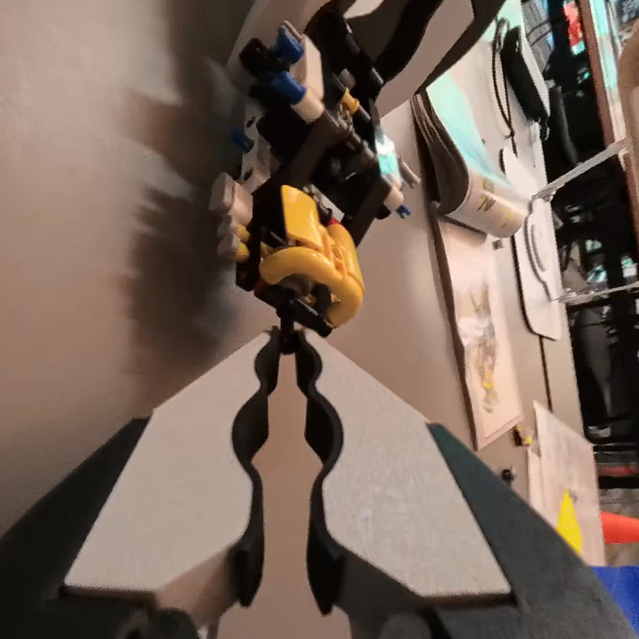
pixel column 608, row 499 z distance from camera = 424.2 centimeters.
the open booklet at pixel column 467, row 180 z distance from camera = 36.7 centimeters.
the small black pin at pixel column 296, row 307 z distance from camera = 15.0 centimeters.
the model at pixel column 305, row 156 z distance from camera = 16.0 centimeters.
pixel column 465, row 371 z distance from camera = 36.4 centimeters.
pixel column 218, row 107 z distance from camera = 21.3 centimeters.
